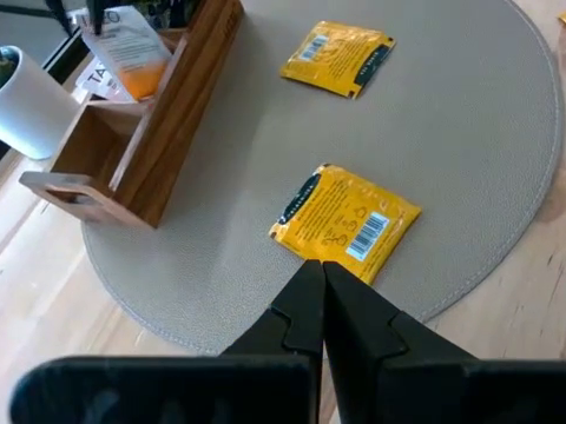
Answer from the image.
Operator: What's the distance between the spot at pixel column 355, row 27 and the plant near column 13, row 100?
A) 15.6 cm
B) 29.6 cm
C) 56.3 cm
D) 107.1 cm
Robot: B
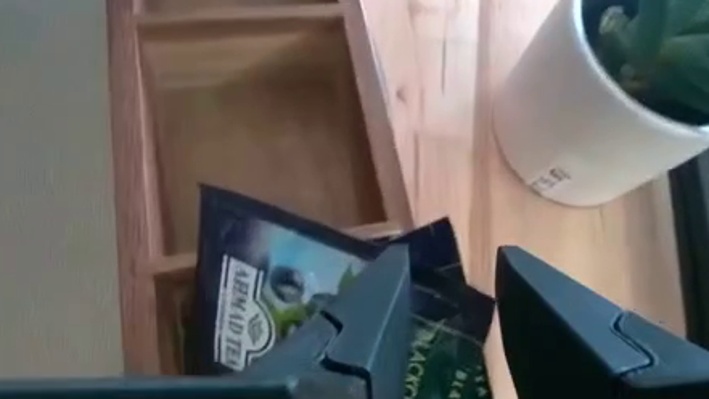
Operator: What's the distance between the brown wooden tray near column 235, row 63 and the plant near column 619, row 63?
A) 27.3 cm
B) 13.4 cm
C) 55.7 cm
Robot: B
